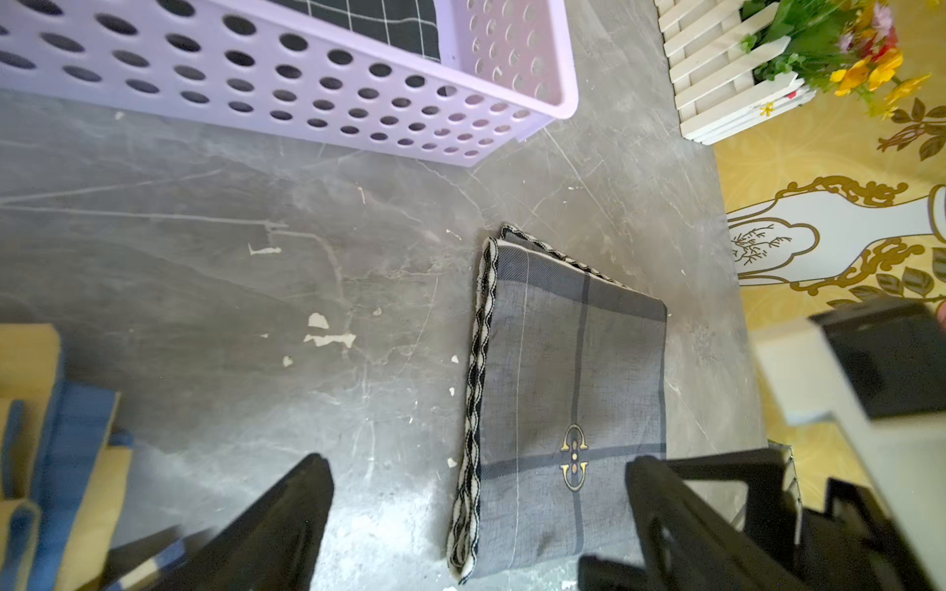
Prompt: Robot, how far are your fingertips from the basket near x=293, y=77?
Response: 0.147 metres.

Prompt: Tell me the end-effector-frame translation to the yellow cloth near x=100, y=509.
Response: 0.123 metres left, 0.022 metres down and 0.003 metres forward.

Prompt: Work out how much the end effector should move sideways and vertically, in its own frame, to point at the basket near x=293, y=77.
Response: 0.070 metres left and 0.098 metres up.

